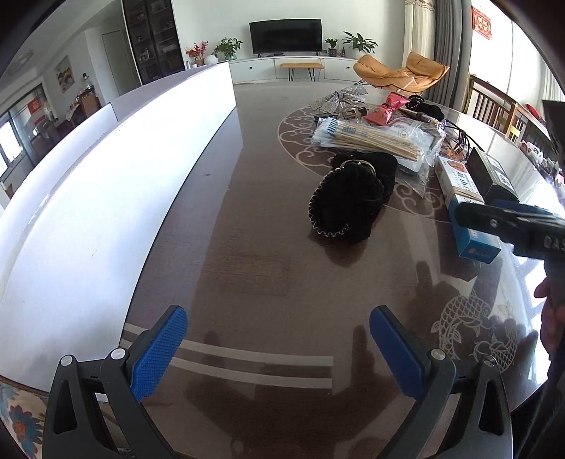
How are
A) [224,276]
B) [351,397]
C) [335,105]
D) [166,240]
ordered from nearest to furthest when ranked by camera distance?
[351,397] < [224,276] < [166,240] < [335,105]

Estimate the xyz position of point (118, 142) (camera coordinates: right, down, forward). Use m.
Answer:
(-0.112, -0.073, 0.112)

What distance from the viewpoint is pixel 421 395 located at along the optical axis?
0.046 meters

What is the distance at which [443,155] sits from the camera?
23.8 cm

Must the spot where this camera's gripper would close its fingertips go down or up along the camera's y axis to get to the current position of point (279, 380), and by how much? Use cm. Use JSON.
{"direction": "down", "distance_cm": 4.3}

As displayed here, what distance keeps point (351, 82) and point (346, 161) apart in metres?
2.860

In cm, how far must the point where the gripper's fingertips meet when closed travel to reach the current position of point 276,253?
4.1

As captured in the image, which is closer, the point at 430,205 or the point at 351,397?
the point at 351,397

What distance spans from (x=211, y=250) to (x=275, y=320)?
0.247 ft

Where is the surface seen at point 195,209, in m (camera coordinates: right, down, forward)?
(-0.077, -0.034, 0.195)

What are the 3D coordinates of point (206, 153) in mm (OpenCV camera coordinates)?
(-92, -122, 259)

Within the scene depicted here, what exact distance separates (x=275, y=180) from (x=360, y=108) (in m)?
0.184

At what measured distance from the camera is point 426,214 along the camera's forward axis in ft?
0.562

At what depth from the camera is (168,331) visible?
88 mm

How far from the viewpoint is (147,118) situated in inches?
5.41

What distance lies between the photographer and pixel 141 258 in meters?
0.156

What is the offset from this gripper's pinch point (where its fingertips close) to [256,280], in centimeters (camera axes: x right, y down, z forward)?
(-1.4, -1.1, 1.8)

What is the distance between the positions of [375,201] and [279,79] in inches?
112.91

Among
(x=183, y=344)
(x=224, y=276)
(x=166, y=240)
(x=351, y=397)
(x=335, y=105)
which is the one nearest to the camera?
(x=351, y=397)

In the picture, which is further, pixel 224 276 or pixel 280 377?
pixel 224 276

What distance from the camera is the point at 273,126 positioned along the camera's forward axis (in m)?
0.290

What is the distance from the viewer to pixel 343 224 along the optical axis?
14.6cm

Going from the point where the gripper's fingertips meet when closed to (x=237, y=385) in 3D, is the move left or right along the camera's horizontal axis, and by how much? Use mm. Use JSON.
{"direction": "left", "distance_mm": 23}

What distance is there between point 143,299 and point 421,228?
9.50 inches

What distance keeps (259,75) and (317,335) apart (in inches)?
117.83

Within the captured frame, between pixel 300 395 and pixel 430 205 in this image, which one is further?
pixel 430 205

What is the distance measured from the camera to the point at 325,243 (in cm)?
16.2
